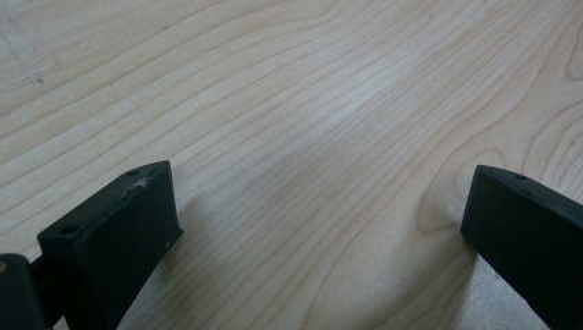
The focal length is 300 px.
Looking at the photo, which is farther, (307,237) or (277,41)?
(277,41)

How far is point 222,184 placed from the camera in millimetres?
105

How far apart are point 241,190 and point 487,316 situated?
0.09 metres

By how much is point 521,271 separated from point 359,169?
0.05m

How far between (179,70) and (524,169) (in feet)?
0.46

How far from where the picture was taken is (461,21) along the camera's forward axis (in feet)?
0.45

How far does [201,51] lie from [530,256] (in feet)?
0.44

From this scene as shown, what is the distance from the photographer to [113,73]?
125mm

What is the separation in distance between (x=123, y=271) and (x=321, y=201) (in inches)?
2.40

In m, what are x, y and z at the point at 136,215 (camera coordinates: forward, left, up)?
(0.069, 0.036, -0.012)

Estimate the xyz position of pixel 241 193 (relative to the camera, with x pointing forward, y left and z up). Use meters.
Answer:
(0.104, 0.017, -0.010)

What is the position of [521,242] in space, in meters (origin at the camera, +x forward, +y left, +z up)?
(0.068, -0.053, -0.018)

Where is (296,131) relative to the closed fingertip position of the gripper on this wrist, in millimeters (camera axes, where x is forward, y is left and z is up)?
(0, 8, 20)

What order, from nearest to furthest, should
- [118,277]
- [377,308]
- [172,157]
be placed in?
1. [118,277]
2. [377,308]
3. [172,157]

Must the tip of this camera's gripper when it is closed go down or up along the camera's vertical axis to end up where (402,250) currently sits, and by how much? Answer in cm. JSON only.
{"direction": "down", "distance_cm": 2.0}

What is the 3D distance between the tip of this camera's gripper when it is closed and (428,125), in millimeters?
48

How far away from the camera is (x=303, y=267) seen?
0.09m

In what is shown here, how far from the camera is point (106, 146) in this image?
11.1 cm

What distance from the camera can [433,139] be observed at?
112mm

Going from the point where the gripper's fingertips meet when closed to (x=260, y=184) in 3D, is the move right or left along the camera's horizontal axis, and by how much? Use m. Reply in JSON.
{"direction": "left", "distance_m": 0.020}

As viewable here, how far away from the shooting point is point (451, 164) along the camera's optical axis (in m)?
0.11

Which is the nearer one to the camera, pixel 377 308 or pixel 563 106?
pixel 377 308

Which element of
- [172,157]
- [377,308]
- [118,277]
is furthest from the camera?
[172,157]

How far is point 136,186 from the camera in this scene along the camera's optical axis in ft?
0.23

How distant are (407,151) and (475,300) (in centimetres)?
5.2

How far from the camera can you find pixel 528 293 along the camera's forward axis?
0.220ft

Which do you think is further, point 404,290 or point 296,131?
point 296,131
